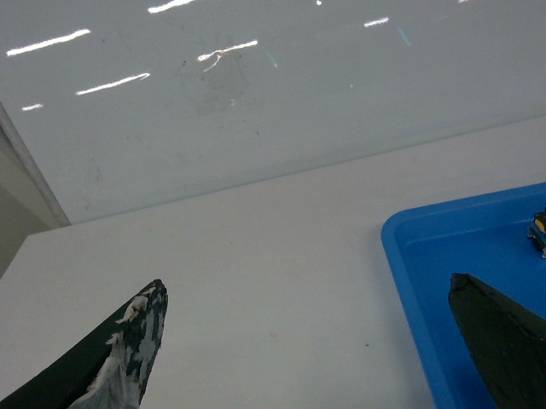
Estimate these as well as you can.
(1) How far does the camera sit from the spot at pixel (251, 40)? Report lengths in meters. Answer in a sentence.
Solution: Seen from the camera, the spot at pixel (251, 40) lies at a depth of 0.447 meters.
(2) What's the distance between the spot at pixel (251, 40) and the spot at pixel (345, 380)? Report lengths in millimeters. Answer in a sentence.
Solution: The distance separating the spot at pixel (251, 40) and the spot at pixel (345, 380) is roughly 411 millimeters.
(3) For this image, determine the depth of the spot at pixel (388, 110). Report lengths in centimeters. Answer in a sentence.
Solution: From where the picture was taken, the spot at pixel (388, 110) is about 48.9 centimeters away.
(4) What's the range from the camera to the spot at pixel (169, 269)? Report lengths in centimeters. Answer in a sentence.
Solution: Measured from the camera, the spot at pixel (169, 269) is 44.4 centimeters away.
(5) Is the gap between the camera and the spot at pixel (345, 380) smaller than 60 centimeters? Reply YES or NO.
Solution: YES
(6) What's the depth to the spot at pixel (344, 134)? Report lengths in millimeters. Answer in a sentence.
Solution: In this image, the depth of the spot at pixel (344, 134) is roughly 508 millimeters.
